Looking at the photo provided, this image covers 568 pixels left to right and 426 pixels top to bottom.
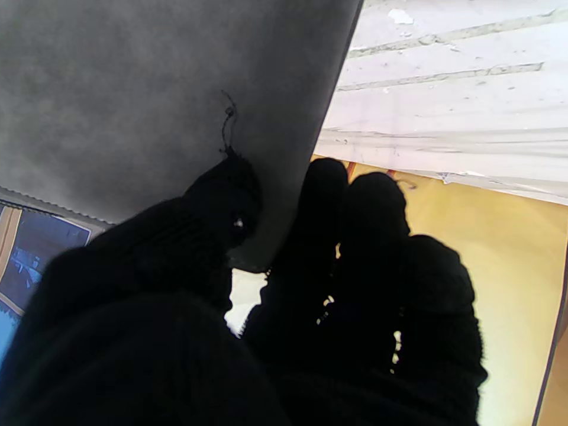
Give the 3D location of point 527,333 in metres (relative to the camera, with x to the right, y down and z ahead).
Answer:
(0.306, 0.154, 0.444)

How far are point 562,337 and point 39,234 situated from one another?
0.929 metres

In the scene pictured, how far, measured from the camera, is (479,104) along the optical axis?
11.20 inches

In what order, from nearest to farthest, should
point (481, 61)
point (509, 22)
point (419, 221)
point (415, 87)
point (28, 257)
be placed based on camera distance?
point (509, 22), point (481, 61), point (415, 87), point (419, 221), point (28, 257)

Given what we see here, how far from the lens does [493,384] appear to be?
434 mm

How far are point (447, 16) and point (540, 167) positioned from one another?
10.31 inches

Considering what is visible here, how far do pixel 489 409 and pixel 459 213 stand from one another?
10.10 inches

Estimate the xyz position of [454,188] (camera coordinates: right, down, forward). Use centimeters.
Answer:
(25.2, -3.7, 51.9)

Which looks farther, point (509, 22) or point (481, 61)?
point (481, 61)

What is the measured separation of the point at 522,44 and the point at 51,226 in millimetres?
806

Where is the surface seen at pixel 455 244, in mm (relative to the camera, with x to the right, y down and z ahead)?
(243, 46, 495)

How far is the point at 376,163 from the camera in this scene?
0.537 metres

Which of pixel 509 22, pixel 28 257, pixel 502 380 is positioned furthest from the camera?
pixel 28 257

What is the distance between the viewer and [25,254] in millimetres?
669

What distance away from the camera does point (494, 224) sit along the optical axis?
0.494 meters

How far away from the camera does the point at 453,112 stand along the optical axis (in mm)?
306

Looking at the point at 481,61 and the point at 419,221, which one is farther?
the point at 419,221

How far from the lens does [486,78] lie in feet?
0.809

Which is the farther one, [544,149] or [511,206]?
[511,206]

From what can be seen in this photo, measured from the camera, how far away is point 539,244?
47.4 centimetres

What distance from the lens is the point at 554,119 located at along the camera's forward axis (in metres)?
0.276

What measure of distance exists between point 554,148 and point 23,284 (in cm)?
92.3

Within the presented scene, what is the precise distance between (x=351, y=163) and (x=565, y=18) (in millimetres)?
397
